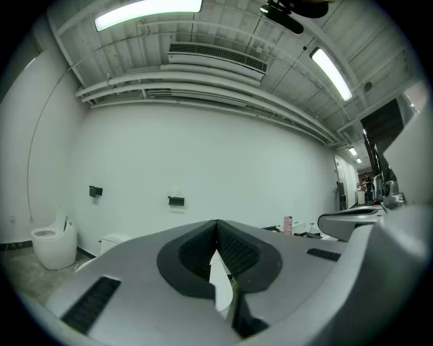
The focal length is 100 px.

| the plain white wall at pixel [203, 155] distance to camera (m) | 1.3 |
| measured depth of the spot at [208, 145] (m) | 1.4 |
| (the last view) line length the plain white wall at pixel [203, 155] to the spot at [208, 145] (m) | 0.2 |
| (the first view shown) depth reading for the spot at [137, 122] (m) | 1.2 |
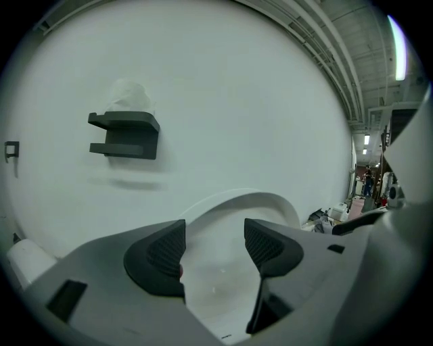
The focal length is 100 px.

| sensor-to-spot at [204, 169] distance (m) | 0.3 |
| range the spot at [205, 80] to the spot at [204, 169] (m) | 0.3 |
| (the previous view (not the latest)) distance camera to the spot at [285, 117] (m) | 1.7 |
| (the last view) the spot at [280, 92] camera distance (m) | 0.4 |
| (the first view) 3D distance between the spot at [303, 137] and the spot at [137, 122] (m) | 3.5 |
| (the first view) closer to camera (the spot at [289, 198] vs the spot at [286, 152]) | spot at [289, 198] |
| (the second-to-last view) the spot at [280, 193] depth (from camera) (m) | 1.4 |
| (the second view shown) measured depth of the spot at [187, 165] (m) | 0.3 |
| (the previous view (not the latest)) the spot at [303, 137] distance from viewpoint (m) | 2.0 |
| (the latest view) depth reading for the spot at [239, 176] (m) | 0.4 |
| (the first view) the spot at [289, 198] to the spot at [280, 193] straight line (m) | 0.2 |
